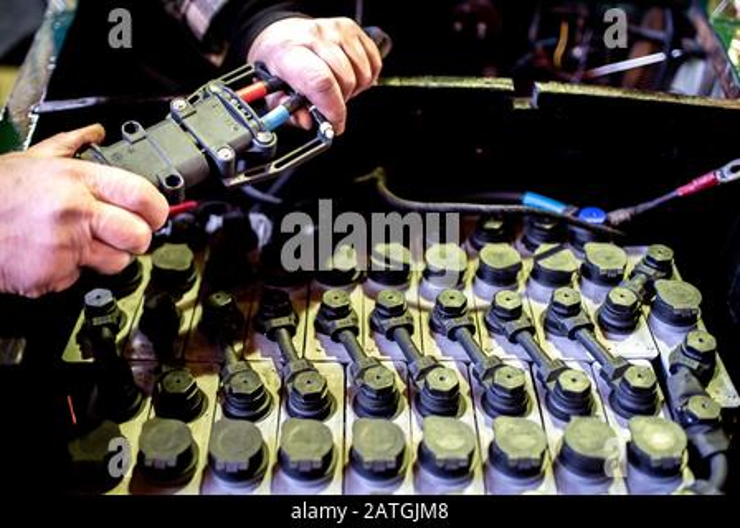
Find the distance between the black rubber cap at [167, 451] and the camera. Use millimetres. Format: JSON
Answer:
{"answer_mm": 915}
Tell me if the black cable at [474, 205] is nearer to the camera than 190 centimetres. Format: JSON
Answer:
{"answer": true}
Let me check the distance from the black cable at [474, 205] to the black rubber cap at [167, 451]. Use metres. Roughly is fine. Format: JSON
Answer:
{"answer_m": 0.34}
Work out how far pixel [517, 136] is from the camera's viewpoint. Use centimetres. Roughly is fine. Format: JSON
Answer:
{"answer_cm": 111}
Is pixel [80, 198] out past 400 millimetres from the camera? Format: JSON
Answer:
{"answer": true}
